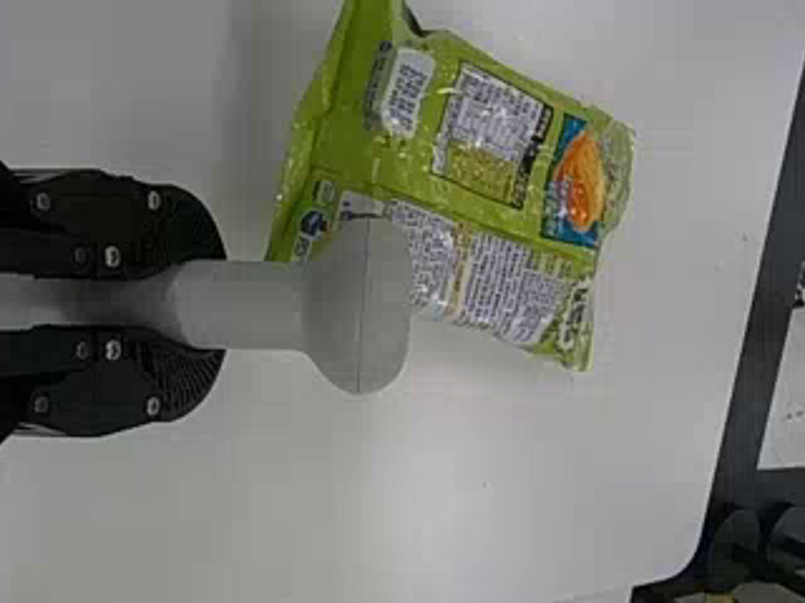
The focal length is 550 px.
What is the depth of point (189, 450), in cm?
28.3
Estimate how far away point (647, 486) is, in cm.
46.7
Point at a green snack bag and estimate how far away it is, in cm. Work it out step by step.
Location: (444, 144)
Opposite edges: (417, 306), (504, 65)
Size in pixels = √((504 − 417)² + (306 − 65)²) = 256 px
True size ≈ 12.8 cm
Depth = focal length × true size / size in pixels = 550 × 12.8 / 256 = 27.5 cm
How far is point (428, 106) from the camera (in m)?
0.256
